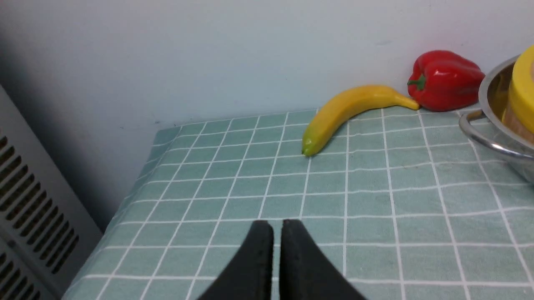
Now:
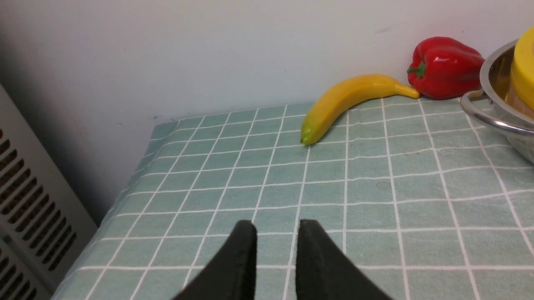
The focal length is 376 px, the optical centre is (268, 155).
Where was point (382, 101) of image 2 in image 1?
[382, 111]
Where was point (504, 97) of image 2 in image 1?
[501, 117]
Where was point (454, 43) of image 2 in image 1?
[454, 57]
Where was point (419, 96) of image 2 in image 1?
[418, 107]
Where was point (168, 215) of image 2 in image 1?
[171, 224]
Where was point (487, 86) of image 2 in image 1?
[485, 106]
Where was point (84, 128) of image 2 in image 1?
[87, 132]
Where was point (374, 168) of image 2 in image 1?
[374, 181]
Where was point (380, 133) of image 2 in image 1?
[380, 145]
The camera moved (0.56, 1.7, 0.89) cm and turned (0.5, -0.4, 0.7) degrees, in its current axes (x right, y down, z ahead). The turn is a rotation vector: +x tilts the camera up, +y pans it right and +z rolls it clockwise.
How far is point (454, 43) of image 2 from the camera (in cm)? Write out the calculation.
In image 1: (454, 57)
Lens distortion: small
Corrected for the turn = (454, 57) rotated by (-0.5, 0.4, -0.7) degrees = (456, 58)
Shift in y = 58 − 43 = 15 px
Pixels from centre = 58 − 155 = -97 px
Depth = (focal length × move down − pixels from centre × move ahead) / shift = (376 × 1.7 − (-97) × 0.89) / 15 = (639.2 − (-86.33)) / 15 = 725.53 / 15 = 48.4 cm
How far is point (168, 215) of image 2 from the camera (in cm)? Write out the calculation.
In image 1: (171, 224)
Lens distortion: small
Corrected for the turn = (171, 224) rotated by (-0.5, 0.4, -0.7) degrees = (175, 228)
Shift in y = 228 − 215 = 13 px
Pixels from centre = 228 − 155 = 73 px
Depth = (focal length × move down − pixels from centre × move ahead) / shift = (376 × 1.7 − 73 × 0.89) / 13 = (639.2 − 64.97) / 13 = 574.23 / 13 = 44.2 cm
